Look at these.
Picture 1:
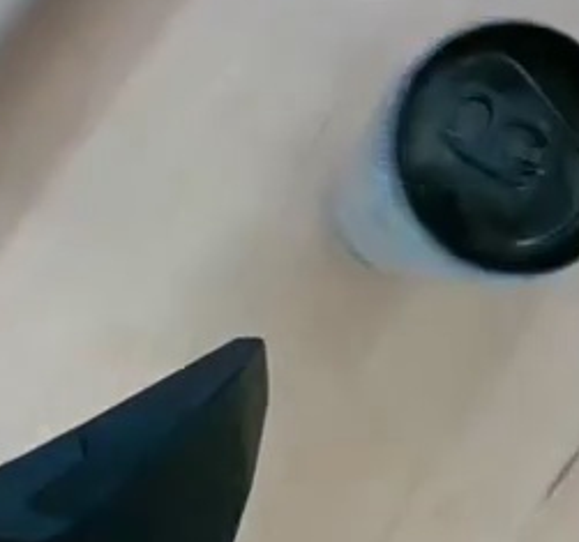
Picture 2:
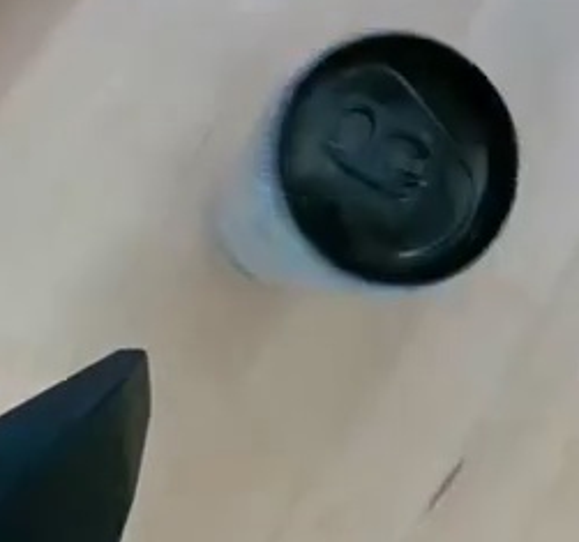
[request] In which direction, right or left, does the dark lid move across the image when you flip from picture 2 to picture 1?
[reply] Right.
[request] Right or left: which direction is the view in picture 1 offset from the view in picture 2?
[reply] Left.
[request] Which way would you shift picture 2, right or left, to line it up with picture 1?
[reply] Right.
